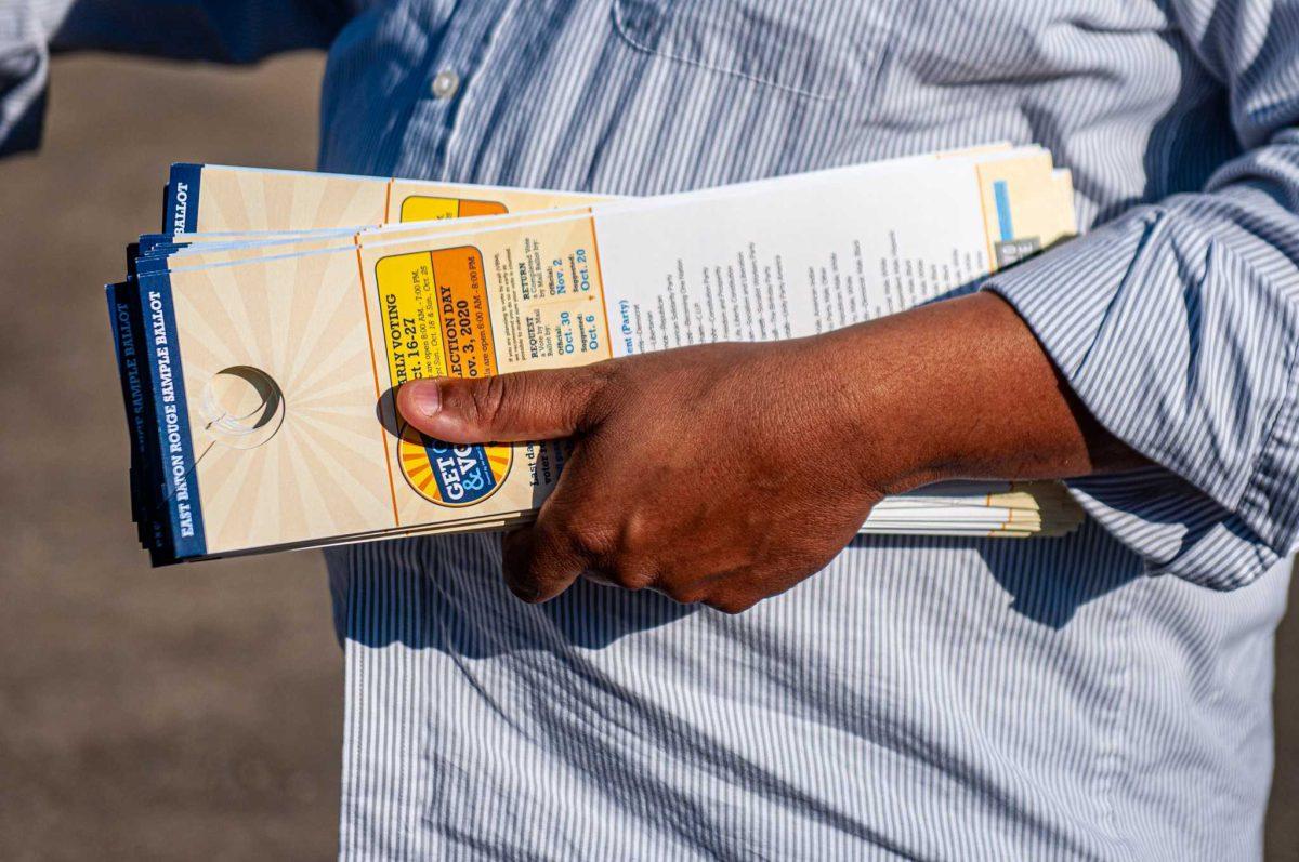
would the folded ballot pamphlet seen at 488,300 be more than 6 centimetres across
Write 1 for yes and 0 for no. 1
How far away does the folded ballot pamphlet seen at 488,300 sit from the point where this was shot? about 0.500 metres
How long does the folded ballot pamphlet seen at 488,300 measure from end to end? about 0.330 metres
